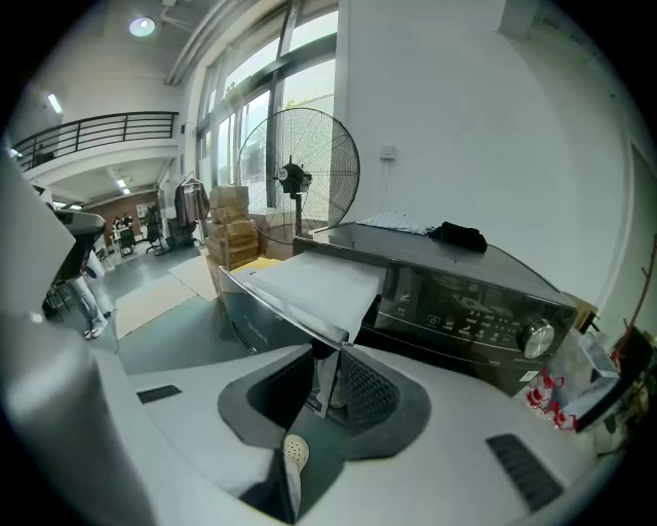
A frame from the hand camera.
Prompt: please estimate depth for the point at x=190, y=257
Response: 239.3 centimeters

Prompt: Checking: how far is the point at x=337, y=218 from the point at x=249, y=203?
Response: 74.7 centimeters

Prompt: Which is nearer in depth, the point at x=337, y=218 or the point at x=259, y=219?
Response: the point at x=337, y=218

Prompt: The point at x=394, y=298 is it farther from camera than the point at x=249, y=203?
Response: nope

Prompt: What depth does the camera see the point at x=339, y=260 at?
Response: 25.7 centimeters

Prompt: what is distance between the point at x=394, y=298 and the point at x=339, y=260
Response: 11.1 centimeters

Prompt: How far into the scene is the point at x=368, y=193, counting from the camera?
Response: 93.4 centimeters

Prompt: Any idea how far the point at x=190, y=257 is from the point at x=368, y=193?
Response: 326.7 centimeters

